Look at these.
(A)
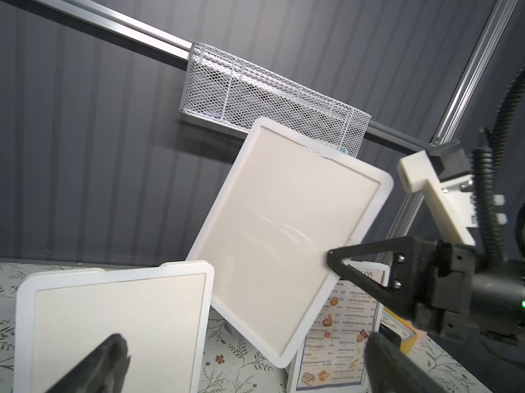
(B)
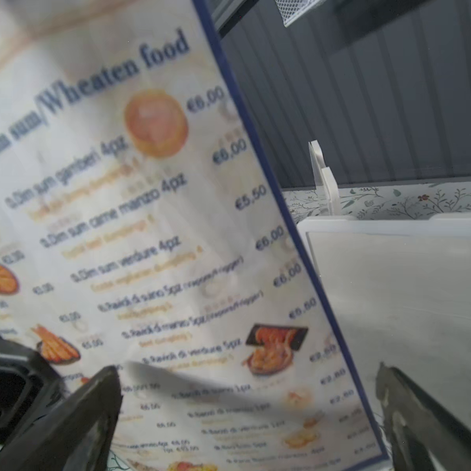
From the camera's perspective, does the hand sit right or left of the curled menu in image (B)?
right
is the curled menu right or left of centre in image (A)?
right
